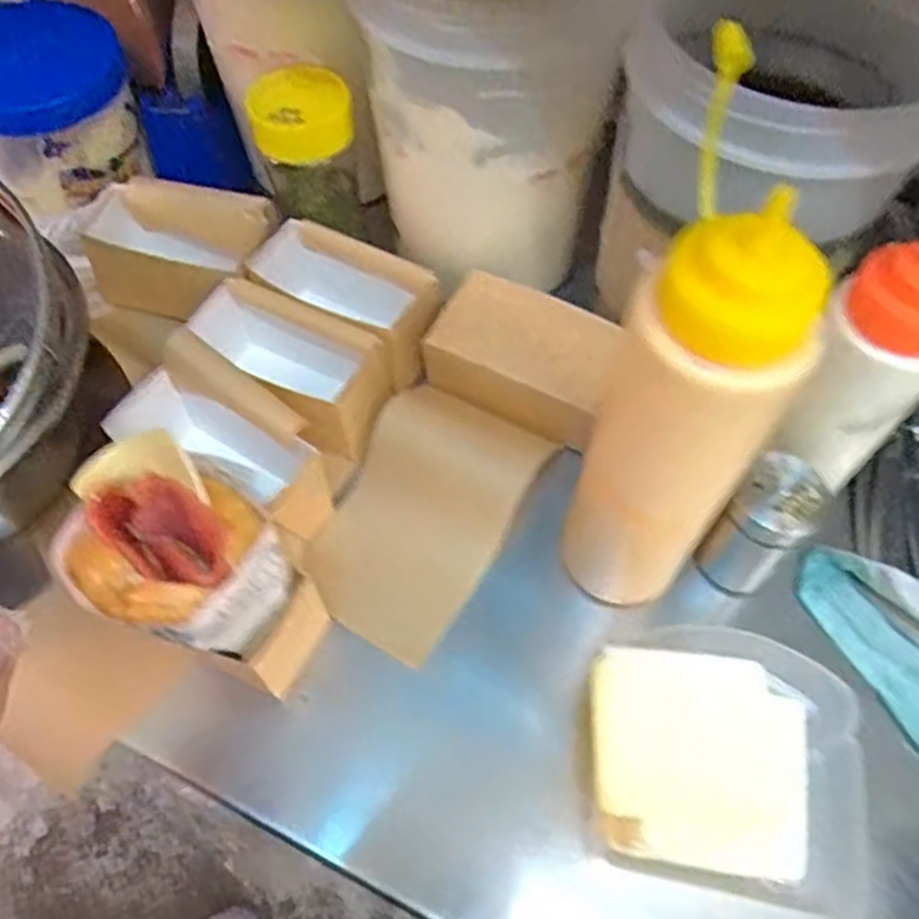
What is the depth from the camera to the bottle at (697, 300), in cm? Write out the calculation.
Edge pixels: (746, 37), (575, 583)
True size across the view ≈ 26.6 cm
Apparent size = √((746 - 575)² + (583 - 37)²) = 572 px
Focal length ≈ 790 px
Distance = focal length · true size / apparent size = 790 · 26.6 / 572 = 36.7 cm
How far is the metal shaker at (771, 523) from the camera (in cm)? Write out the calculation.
Edge pixels: (806, 463), (721, 591)
True size across the view ≈ 8.5 cm
Apparent size = √((806 - 721)² + (591 - 463)²) = 154 px
Distance = focal length · true size / apparent size = 790 · 8.5 / 154 = 43.6 cm
